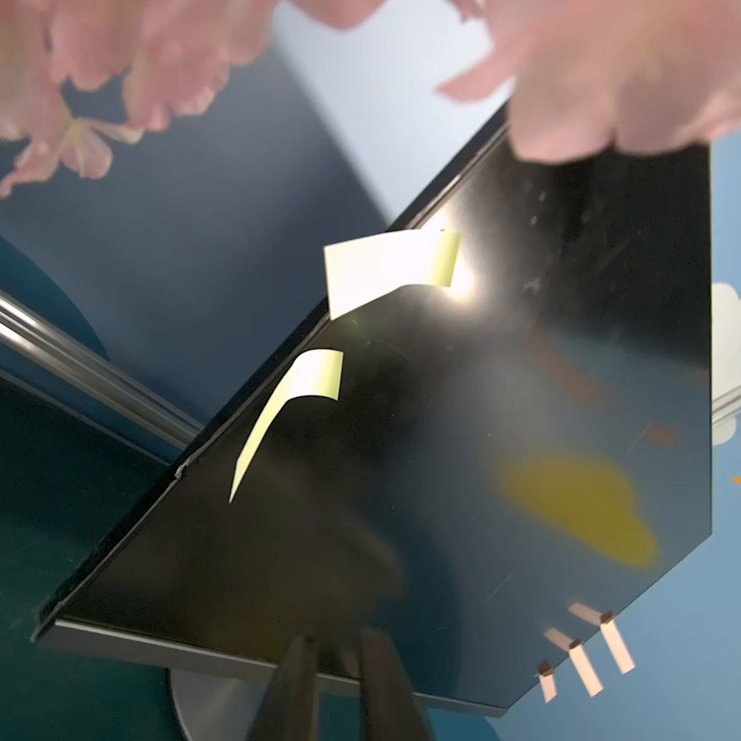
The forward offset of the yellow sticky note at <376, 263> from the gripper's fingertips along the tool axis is 9 cm.
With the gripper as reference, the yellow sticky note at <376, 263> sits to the right.
